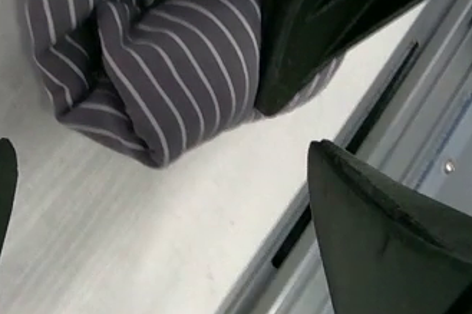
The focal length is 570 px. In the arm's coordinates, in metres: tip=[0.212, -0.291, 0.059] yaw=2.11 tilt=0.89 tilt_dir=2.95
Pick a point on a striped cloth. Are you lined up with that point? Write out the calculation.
Striped cloth: pixel (148, 63)
Going straight down, the gripper lands at: (153, 145)
Error right in the image ≈ 0.002 m
Error up in the image ≈ 0.021 m
Image right, in the arm's axes = (cos(yaw), sin(yaw)) = (cos(2.11), sin(2.11)) = (-0.513, 0.858)
Image up, in the arm's axes = (-sin(yaw), cos(yaw)) = (-0.858, -0.513)
Move = error right × image right + error up × image up = 0.002 × (-0.513, 0.858) + 0.021 × (-0.858, -0.513) = (-0.019, -0.009) m
Goal = tip + move = (0.212, -0.291) + (-0.019, -0.009) = (0.193, -0.300) m
Distance to move = √((-0.019)² + (-0.009)²) = 0.021 m
Lined up (within 0.02 m)? 0.021 ≥ 0.02, so no
